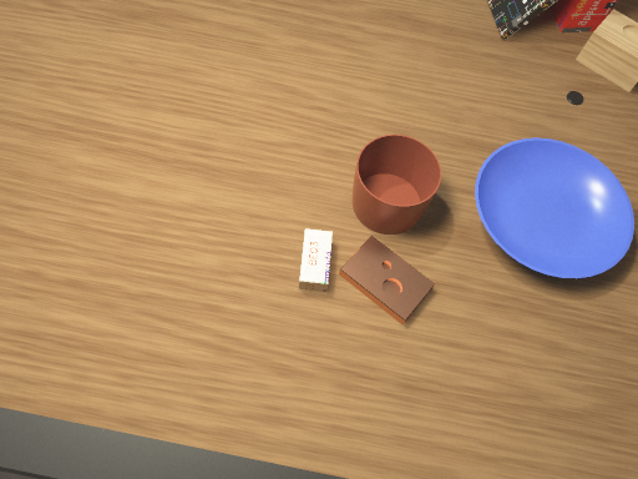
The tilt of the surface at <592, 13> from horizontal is 90°.
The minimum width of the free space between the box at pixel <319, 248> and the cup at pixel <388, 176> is 1.3 inches.
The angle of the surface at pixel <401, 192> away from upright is 90°.
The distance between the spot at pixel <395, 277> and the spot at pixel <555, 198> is 7.4 inches.
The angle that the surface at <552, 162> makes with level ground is 37°.
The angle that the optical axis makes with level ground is 63°.
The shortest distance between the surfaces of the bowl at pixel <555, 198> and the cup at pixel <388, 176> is 1.6 inches.
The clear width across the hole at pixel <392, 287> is 0.7 inches.
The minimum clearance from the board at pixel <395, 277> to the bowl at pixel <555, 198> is 2.6 inches.
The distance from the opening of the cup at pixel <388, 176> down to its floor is 2.3 inches.
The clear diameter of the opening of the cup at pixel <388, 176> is 2.8 inches.
